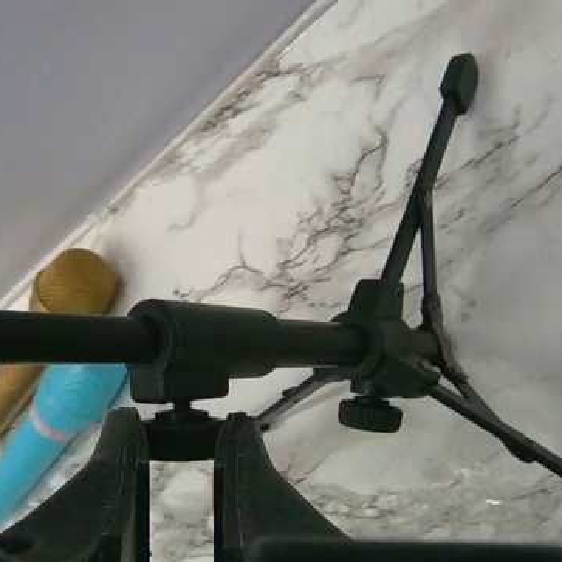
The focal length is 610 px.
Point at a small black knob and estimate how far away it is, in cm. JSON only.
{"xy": [370, 415], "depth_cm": 20.9}
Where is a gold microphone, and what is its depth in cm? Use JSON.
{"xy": [78, 284], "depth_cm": 36.7}
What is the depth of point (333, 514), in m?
0.285
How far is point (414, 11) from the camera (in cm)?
26.0
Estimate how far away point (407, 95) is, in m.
0.261
